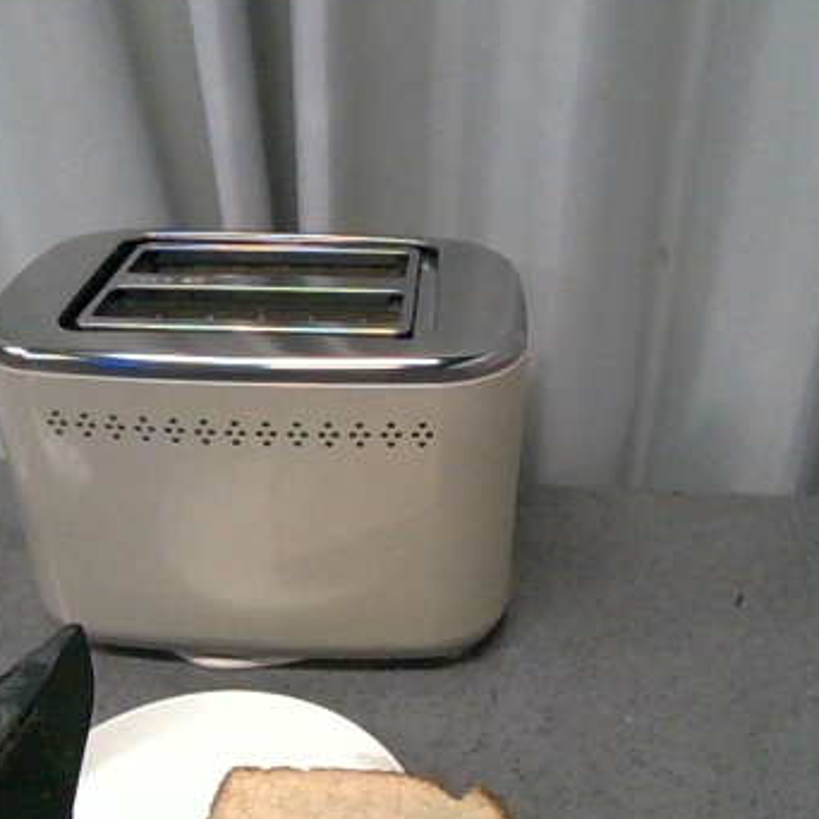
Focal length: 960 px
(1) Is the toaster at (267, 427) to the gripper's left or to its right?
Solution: Left.
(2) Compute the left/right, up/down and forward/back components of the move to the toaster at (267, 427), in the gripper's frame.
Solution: Left by 6.0 centimetres, down by 13.1 centimetres and forward by 28.1 centimetres.
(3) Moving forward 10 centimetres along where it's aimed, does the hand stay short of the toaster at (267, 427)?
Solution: Yes.
